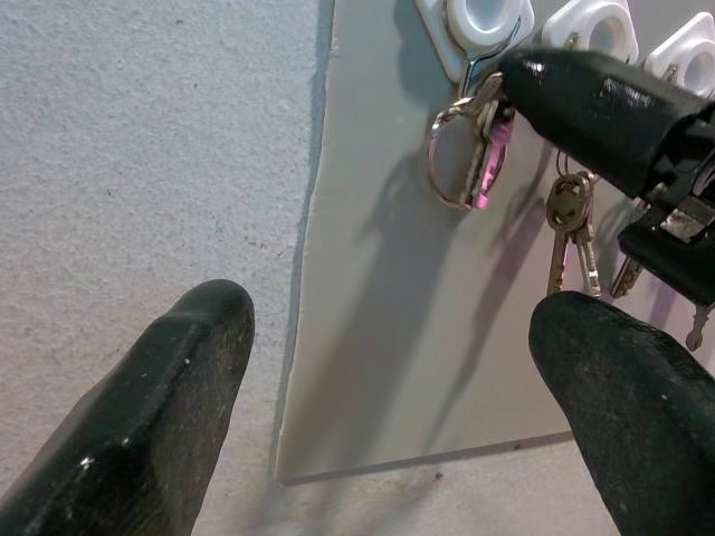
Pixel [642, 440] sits 7 centimeters from the camera.
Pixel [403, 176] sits 17 centimeters from the camera.
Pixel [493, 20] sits 15 centimeters from the camera.
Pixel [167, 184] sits 14 centimeters from the camera.
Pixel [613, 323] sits 8 centimeters from the camera.
